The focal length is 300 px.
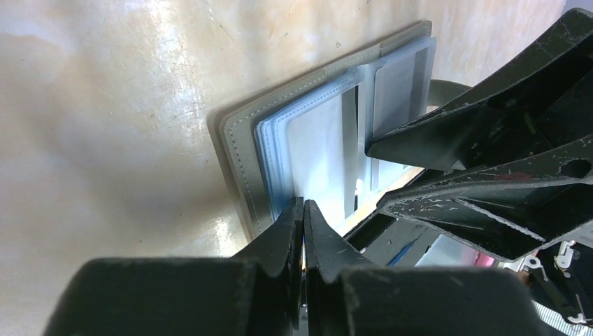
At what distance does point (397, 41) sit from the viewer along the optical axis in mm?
175

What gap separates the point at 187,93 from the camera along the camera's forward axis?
0.331 feet

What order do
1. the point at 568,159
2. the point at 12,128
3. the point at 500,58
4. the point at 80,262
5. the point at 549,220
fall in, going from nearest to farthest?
the point at 12,128 < the point at 80,262 < the point at 568,159 < the point at 549,220 < the point at 500,58

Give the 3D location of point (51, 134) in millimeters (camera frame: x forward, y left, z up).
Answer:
(79, 66, 9)

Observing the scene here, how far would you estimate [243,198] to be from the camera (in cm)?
13.1

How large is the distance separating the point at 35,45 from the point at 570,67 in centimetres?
20.6

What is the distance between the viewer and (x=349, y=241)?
25.1cm

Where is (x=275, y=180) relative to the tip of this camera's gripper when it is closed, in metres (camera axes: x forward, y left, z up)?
(-0.016, 0.011, 0.014)

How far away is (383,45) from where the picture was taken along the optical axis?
0.546 feet

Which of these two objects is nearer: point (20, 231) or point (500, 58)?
point (20, 231)

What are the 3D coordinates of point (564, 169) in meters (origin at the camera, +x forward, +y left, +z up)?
(0.120, -0.106, -0.001)

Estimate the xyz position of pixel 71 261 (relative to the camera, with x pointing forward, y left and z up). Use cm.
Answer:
(9.4, 7.2, -2.9)

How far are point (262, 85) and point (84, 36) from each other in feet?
0.197

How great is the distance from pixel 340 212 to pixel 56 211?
135 mm

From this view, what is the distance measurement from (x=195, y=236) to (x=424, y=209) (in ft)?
0.360

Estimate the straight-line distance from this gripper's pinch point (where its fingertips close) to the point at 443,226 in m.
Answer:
0.077

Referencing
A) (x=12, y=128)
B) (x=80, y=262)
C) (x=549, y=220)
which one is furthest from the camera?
(x=549, y=220)

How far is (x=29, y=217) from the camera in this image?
82 millimetres

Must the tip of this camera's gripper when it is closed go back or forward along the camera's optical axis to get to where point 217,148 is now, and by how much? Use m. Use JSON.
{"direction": "back", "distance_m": 0.032}

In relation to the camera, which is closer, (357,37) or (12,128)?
(12,128)

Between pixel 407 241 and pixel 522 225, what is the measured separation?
0.612 feet

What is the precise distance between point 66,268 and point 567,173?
0.605ft

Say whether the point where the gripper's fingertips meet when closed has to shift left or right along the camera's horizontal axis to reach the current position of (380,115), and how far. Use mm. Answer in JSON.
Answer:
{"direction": "right", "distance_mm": 45}

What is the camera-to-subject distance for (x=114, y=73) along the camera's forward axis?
0.084 m

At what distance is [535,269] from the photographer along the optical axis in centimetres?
116.8

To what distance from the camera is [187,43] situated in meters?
0.095
